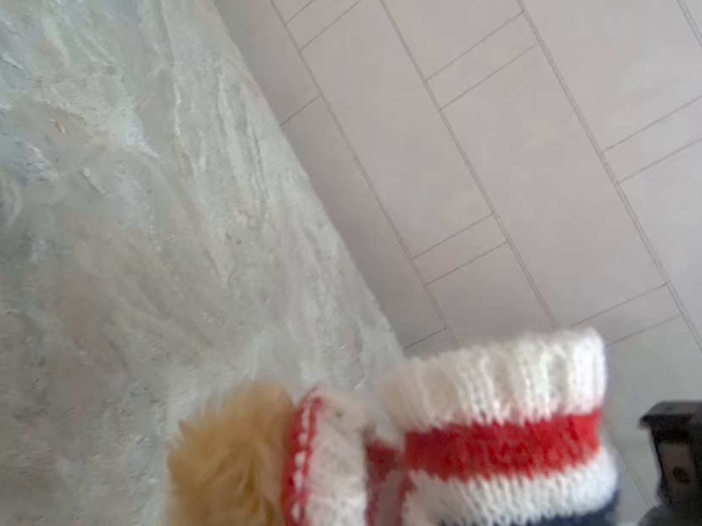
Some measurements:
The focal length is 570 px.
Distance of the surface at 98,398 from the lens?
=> Maybe 13.2 inches.
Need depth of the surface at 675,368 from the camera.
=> Estimated at 27.4 inches.
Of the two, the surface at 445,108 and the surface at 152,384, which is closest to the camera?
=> The surface at 152,384.
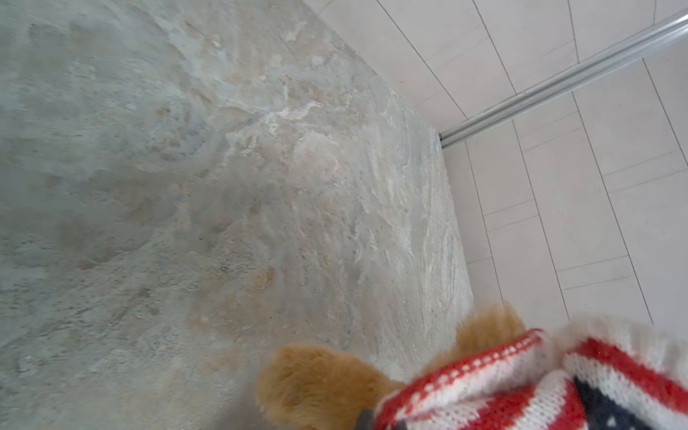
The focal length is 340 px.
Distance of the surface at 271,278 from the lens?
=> Maybe 12.4 inches.
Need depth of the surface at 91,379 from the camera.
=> Estimated at 7.9 inches.
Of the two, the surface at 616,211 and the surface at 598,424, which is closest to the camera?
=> The surface at 598,424.
